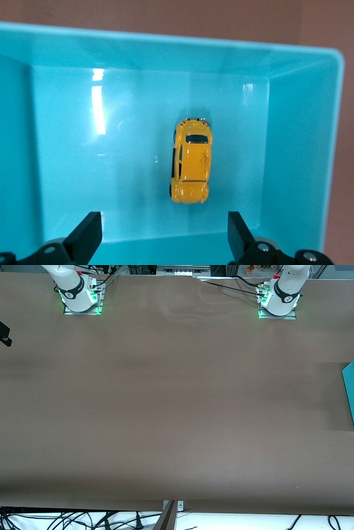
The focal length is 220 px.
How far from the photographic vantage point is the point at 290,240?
0.835 ft

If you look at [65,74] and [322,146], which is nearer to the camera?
[322,146]

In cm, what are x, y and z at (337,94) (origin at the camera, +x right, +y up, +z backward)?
(14.7, 3.8, -19.7)

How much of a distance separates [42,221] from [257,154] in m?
0.287

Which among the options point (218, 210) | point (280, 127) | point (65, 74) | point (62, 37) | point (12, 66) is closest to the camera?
point (62, 37)

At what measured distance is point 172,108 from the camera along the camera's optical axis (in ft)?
0.867

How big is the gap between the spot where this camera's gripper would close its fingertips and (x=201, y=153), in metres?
0.093

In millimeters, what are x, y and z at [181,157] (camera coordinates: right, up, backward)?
(3, -25, -240)

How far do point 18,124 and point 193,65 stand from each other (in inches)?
7.61

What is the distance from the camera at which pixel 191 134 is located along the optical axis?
0.240 m

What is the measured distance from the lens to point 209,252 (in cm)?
25.8

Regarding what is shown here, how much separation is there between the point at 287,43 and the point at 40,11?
29.7 centimetres

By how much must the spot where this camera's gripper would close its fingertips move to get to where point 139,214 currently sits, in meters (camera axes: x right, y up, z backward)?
(-0.041, -0.041, -0.113)

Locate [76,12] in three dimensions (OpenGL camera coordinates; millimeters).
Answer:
(-113, 135, -235)

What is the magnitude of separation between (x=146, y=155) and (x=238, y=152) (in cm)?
12.2

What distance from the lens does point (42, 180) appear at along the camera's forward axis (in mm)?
252

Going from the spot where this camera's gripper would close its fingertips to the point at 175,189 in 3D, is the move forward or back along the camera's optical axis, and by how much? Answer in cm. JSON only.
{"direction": "forward", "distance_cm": 8.5}

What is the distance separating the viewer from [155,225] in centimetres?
28.3

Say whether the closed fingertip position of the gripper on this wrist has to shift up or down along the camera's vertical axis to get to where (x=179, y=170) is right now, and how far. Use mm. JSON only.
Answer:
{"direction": "up", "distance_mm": 22}

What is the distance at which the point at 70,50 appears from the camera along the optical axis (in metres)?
0.186

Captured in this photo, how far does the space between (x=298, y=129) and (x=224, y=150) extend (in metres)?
0.090

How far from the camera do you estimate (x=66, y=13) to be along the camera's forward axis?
0.233 meters

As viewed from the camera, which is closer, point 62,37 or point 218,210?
point 62,37

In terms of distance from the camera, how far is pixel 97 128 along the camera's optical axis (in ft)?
0.832

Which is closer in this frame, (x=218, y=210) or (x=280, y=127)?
(x=280, y=127)

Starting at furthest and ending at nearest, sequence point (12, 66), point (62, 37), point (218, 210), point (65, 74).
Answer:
point (218, 210) → point (65, 74) → point (12, 66) → point (62, 37)

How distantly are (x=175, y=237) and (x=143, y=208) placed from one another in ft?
0.201
